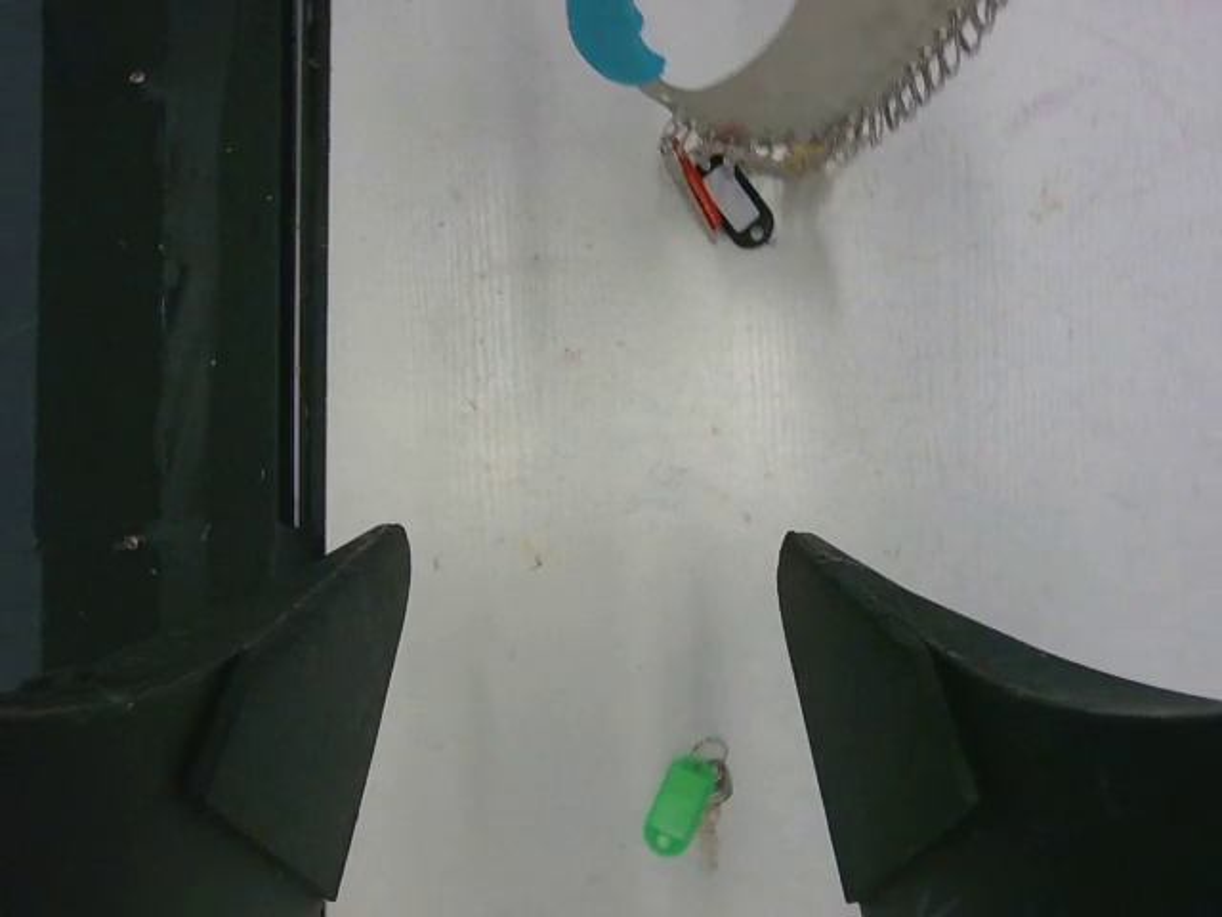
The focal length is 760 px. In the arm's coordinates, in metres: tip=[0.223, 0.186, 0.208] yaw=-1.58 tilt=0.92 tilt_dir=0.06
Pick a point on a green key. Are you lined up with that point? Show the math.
Green key: pixel (690, 784)
Where the gripper would land, going straight down: (637, 517)
Error right in the picture ≈ 0.025 m
Error up in the picture ≈ -0.123 m
Picture right, in the arm's axes = (cos(yaw), sin(yaw)) = (cos(-1.58), sin(-1.58)) = (-0.009, -1.000)
Picture up, in the arm's axes = (-sin(yaw), cos(yaw)) = (1.000, -0.009)
Move = error right · picture right + error up · picture up = 0.025 · (-0.009, -1.000) + (-0.123) · (1.000, -0.009) = (-0.123, -0.024) m
Target = tip + move = (0.223, 0.186) + (-0.123, -0.024) = (0.100, 0.162) m
Length of the move = √((-0.123)² + (-0.024)²) = 0.125 m
Lined up (within 0.02 m)? 0.125 ≥ 0.02, so no
